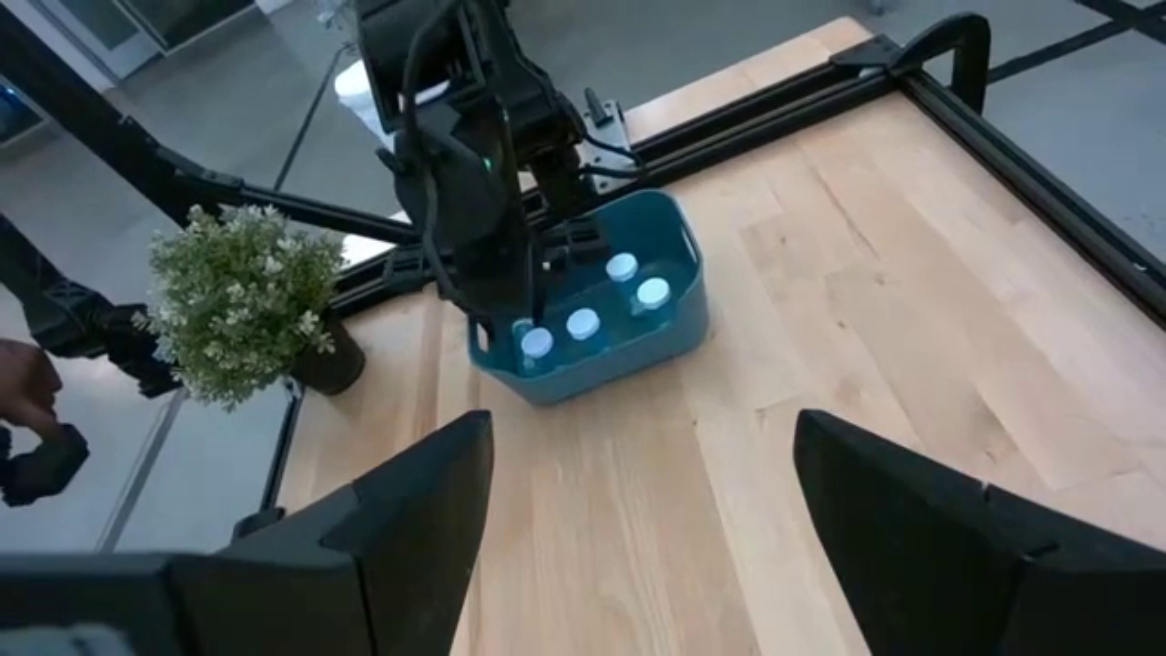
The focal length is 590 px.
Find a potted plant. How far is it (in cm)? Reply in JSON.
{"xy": [245, 328], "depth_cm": 51.1}
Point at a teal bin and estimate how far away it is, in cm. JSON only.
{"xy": [675, 328], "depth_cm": 46.4}
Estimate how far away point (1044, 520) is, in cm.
6.4
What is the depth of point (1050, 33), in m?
1.758
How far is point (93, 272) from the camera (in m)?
2.896
